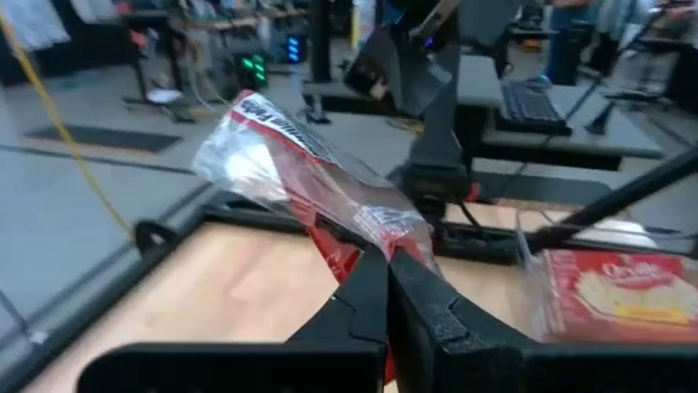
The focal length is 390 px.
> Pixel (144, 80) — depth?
Roughly 4250 mm from the viewpoint.
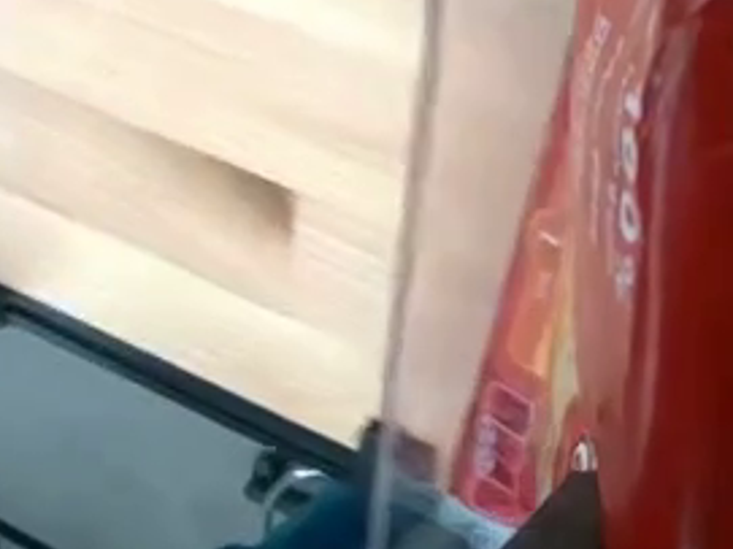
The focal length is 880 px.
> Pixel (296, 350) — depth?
Roughly 309 mm from the viewpoint.
